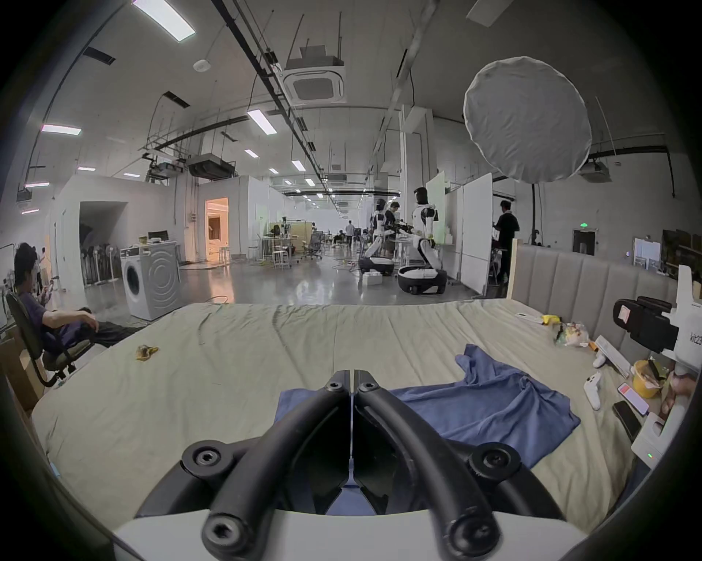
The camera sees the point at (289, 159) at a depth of 656.8 centimeters.
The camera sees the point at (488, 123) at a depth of 81.0 centimeters.
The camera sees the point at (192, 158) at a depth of 453.0 centimeters.
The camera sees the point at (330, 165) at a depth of 725.2 centimeters.
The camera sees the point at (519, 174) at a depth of 93.3 centimeters.
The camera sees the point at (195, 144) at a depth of 468.5 centimeters.
